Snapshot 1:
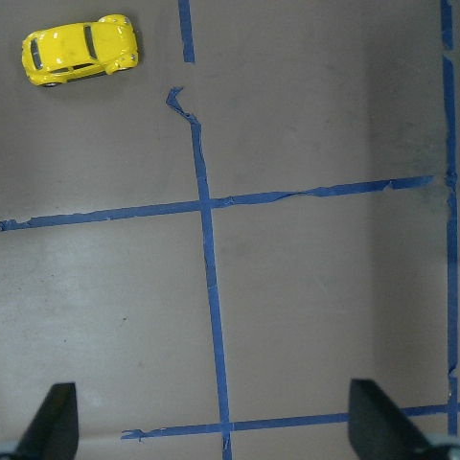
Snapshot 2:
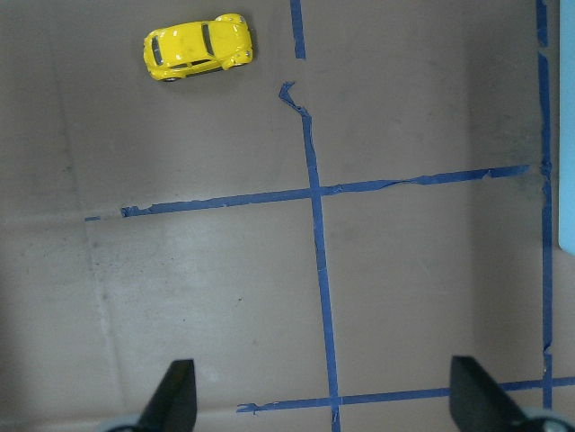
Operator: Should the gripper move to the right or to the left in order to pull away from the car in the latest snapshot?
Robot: Right.
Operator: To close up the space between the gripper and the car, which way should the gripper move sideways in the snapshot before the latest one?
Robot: Left.
